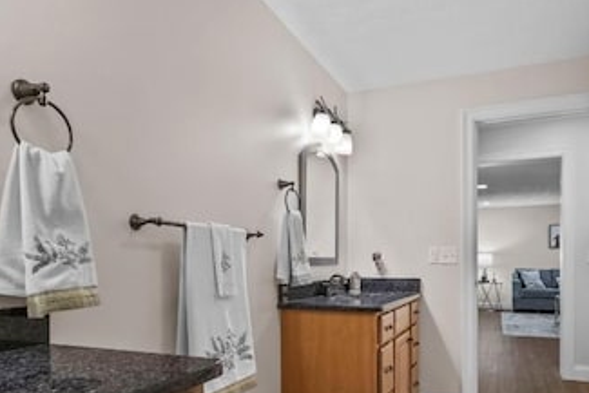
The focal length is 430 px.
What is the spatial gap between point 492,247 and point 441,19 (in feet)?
25.3

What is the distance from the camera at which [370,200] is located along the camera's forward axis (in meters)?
3.05

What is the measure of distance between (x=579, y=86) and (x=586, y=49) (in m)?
0.21

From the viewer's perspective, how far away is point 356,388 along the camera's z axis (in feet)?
6.34

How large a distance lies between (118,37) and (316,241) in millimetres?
1538

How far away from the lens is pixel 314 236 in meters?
2.60

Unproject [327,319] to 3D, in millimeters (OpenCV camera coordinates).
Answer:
(178, 623, 2058)

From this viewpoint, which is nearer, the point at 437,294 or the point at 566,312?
the point at 437,294

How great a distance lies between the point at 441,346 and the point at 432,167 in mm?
1226

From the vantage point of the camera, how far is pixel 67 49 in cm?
131

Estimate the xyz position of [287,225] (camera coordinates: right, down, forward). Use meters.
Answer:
(-0.02, 0.17, 2.21)

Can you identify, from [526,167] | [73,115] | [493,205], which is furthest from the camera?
[493,205]

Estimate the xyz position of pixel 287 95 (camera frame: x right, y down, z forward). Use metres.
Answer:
(-0.01, -0.52, 2.42)

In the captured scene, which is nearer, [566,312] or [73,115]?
[73,115]

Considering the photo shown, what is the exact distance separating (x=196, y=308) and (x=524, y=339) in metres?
4.89

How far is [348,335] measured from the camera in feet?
6.51

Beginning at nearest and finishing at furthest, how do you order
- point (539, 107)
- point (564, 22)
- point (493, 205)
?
point (564, 22) < point (539, 107) < point (493, 205)

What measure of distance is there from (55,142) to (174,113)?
473mm

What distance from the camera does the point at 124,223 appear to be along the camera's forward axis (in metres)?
1.41

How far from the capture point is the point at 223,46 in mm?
1944

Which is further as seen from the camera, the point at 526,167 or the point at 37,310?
the point at 526,167

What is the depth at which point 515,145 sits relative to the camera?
3.71m

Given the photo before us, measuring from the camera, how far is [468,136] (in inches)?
110
